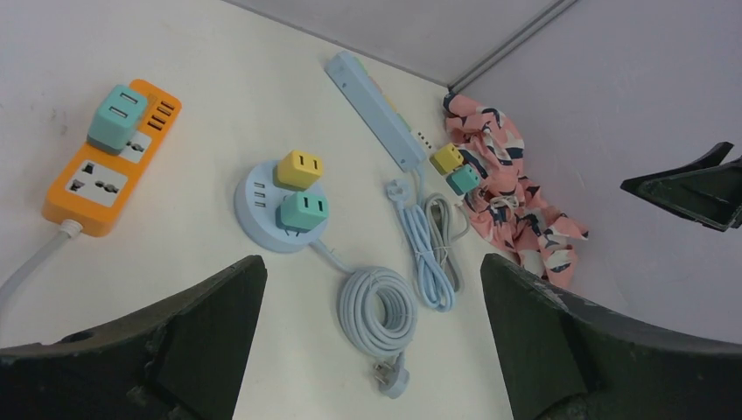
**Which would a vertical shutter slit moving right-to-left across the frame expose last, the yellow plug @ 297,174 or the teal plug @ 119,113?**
The teal plug.

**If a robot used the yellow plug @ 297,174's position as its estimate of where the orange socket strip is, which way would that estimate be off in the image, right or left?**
Right.

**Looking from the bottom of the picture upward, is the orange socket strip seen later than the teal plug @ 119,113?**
No.

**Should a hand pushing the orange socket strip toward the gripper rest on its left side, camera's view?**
Yes.

